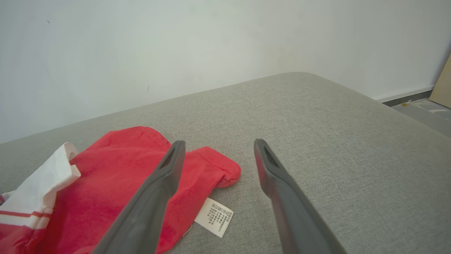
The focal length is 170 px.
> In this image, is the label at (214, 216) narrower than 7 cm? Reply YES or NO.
YES.
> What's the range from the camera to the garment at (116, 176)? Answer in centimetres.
18.9 cm.
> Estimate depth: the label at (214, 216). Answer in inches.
6.7 in.
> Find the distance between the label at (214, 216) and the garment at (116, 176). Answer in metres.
0.118 m.
